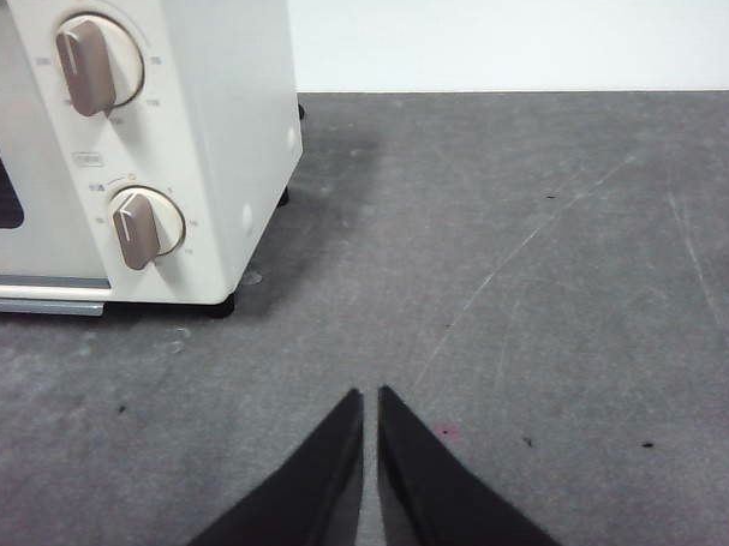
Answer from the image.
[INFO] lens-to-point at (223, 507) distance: 23 cm.
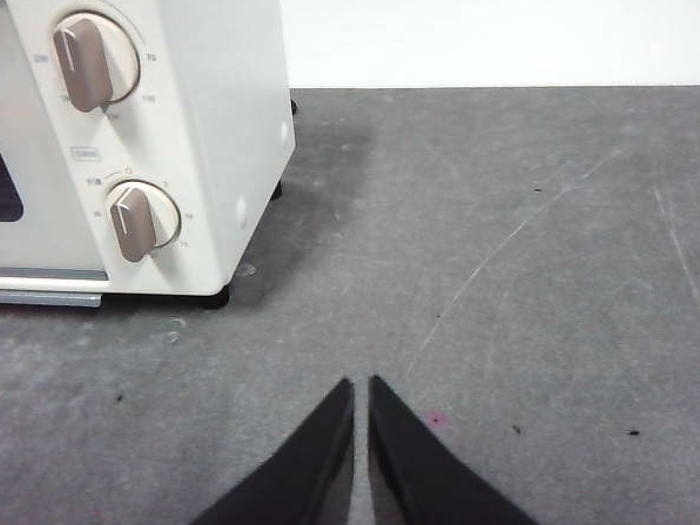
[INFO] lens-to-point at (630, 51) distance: 63 cm.
